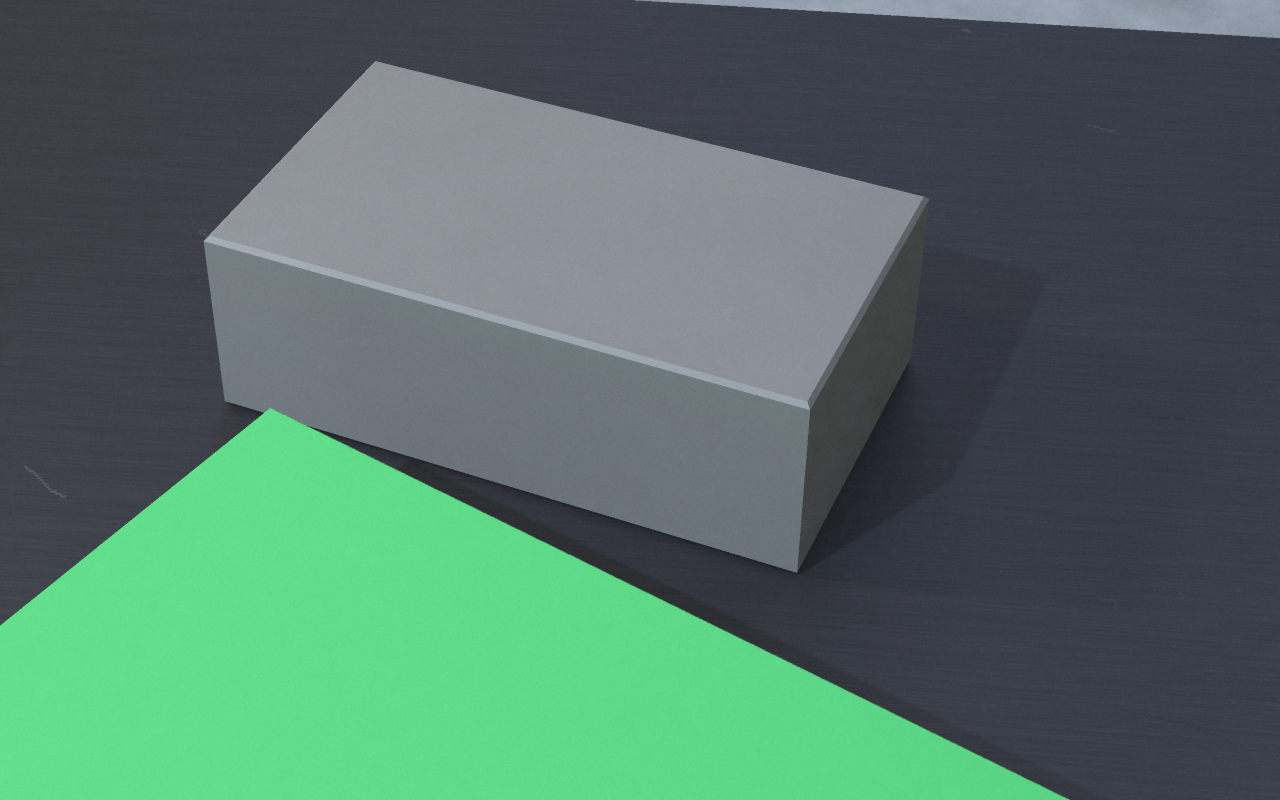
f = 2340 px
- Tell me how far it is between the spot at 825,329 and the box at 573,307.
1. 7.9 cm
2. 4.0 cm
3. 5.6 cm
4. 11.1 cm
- 2
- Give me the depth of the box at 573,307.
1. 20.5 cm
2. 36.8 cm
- 2
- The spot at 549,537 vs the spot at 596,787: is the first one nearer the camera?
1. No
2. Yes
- 1
